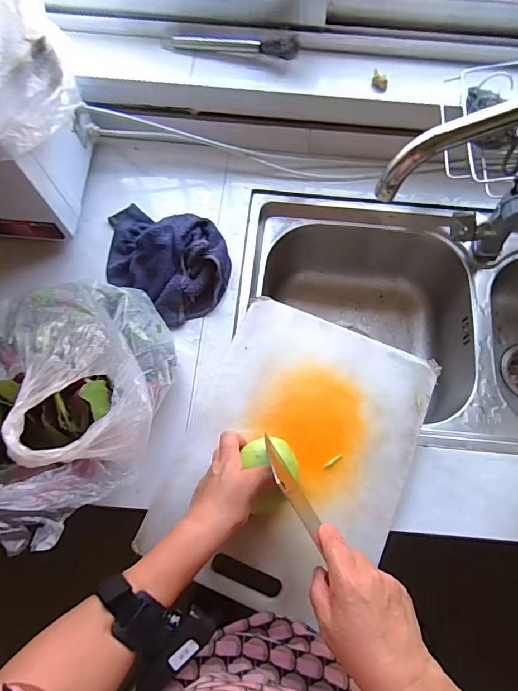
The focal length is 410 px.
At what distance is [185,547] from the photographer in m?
0.368

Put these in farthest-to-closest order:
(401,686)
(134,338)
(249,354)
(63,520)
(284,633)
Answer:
(249,354) → (134,338) → (284,633) → (63,520) → (401,686)

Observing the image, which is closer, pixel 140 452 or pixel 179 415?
pixel 140 452

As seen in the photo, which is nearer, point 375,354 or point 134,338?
point 134,338

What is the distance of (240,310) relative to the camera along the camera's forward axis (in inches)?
23.86

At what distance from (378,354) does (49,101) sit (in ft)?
1.607

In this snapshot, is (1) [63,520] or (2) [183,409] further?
(2) [183,409]

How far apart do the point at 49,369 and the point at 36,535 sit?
5.57 inches

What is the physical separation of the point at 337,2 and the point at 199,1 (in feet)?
0.652

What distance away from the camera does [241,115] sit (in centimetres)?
66.8

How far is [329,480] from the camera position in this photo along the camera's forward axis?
0.497 metres

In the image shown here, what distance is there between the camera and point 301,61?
630 millimetres

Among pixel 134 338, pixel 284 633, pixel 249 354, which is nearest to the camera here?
pixel 284 633

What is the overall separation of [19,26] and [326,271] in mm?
536

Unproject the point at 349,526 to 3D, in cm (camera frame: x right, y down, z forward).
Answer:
(10.8, 21.6, 47.7)

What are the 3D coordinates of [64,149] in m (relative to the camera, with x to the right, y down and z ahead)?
(-0.267, -0.268, 0.597)

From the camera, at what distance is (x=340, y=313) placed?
0.811 meters

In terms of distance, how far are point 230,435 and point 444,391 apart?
418mm

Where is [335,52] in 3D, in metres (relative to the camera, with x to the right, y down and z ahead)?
(0.114, -0.429, 0.619)

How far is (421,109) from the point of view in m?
0.594

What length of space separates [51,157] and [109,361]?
13.01 inches

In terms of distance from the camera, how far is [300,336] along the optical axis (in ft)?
1.875

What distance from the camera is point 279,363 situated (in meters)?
0.557
